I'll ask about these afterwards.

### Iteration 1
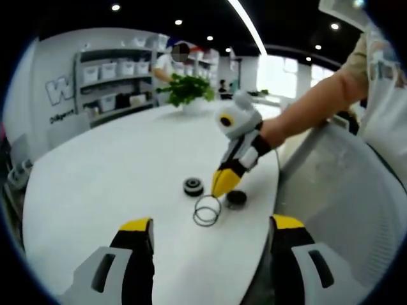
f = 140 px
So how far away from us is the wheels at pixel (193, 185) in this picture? about 27.0 centimeters
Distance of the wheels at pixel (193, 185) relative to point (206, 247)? about 12.7 centimeters
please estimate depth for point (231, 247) about 16.7 centimeters

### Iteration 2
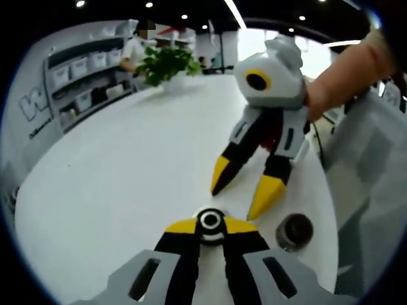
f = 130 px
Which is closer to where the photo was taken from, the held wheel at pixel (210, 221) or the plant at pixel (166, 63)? the held wheel
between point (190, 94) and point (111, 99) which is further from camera point (111, 99)
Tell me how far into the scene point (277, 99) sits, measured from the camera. about 12.2 centimeters
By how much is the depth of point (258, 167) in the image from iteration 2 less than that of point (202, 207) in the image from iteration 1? 4.0 centimeters
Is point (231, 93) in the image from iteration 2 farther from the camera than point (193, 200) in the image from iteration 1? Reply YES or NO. YES
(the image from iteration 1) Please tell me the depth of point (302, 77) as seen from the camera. about 335.8 centimeters
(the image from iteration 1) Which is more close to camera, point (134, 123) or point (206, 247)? point (206, 247)
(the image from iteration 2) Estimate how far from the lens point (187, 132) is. about 30.7 centimeters
